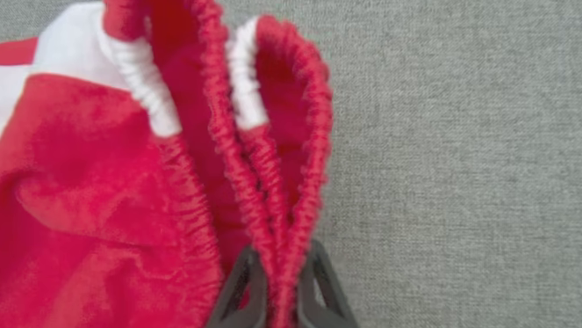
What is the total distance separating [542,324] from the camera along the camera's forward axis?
0.128 m

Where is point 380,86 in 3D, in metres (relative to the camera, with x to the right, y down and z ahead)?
(0.032, -0.028, 0.162)

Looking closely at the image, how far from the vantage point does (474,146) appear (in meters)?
0.149

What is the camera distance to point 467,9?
170 mm

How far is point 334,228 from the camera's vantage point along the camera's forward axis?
0.146 meters

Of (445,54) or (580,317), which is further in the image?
(445,54)

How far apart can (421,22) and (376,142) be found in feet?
0.169

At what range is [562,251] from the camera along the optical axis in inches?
5.29

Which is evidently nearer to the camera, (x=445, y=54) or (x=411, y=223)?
(x=411, y=223)

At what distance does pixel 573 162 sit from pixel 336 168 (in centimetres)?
7.7

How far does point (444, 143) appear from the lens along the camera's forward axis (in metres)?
0.151

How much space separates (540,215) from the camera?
0.456 feet

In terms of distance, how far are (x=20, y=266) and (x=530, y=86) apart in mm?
181

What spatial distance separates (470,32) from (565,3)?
35mm

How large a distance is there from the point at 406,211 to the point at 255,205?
0.231 ft

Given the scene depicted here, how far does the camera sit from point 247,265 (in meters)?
0.091

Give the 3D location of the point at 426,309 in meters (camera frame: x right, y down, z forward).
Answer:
(0.043, 0.046, 0.134)

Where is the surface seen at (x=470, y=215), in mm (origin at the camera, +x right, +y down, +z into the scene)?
(58, 17, 142)

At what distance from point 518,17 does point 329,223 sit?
10.3 centimetres

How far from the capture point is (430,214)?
14.3 cm
